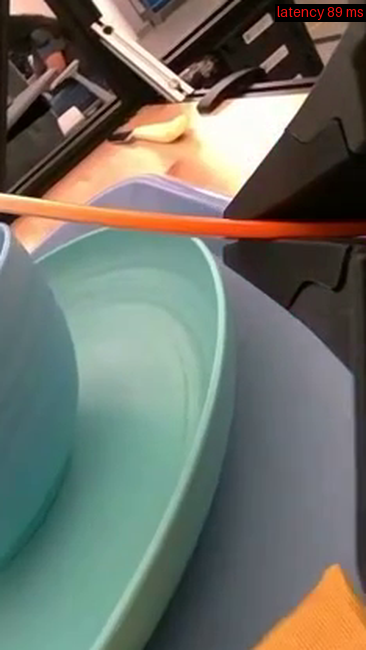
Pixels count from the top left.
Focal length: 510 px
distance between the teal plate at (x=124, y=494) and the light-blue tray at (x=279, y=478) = 5.2 cm
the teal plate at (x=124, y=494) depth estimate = 16.6 cm
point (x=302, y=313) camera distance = 7.2 cm
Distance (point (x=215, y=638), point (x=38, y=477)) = 6.3 cm
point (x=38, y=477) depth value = 14.9 cm
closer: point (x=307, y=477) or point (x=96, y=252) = point (x=307, y=477)
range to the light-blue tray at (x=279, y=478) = 14.4 cm
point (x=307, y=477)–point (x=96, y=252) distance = 16.8 cm
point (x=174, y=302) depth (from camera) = 22.1 cm
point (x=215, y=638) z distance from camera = 12.4 cm
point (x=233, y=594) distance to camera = 12.9 cm
